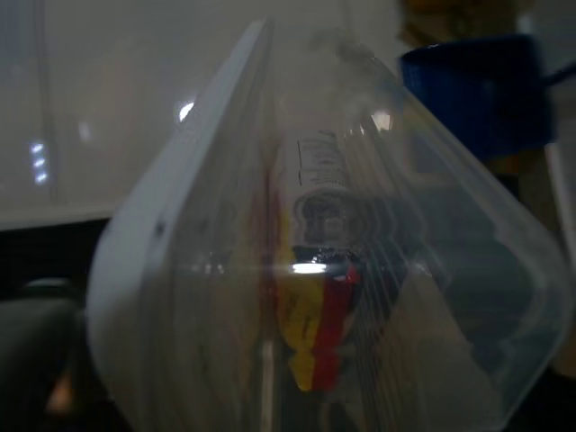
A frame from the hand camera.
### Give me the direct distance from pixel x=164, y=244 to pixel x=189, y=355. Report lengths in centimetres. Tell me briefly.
The estimated distance from pixel x=189, y=355 to pixel x=164, y=244 is 4.4 cm.

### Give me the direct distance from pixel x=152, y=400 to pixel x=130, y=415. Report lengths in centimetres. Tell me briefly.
The estimated distance from pixel x=130, y=415 to pixel x=152, y=400 is 0.7 cm.

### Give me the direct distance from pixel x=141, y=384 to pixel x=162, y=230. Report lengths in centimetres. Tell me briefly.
The estimated distance from pixel x=162, y=230 to pixel x=141, y=384 is 4.5 cm.

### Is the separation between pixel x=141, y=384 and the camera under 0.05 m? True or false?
False

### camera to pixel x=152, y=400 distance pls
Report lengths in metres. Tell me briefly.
Pixel x=152, y=400 has a depth from the camera of 0.108 m.

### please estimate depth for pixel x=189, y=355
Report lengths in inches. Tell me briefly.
The distance between the lens and pixel x=189, y=355 is 4.8 in.

